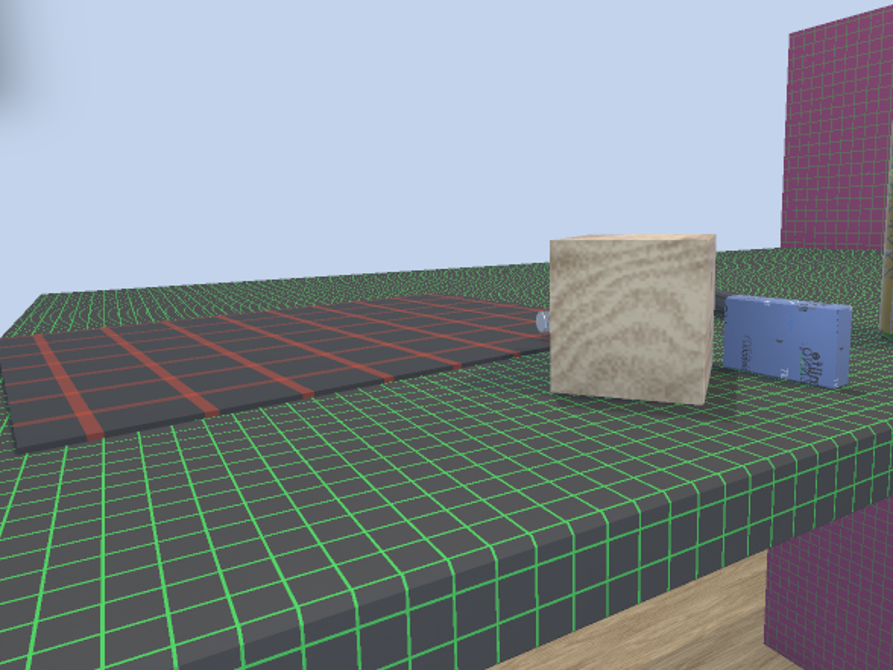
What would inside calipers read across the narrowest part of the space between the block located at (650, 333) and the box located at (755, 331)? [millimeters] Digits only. 5
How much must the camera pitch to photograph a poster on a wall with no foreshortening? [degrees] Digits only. 10
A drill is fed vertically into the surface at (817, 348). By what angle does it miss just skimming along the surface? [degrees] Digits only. 0
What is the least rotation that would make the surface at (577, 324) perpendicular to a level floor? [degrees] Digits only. 0
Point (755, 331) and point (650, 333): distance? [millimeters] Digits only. 68
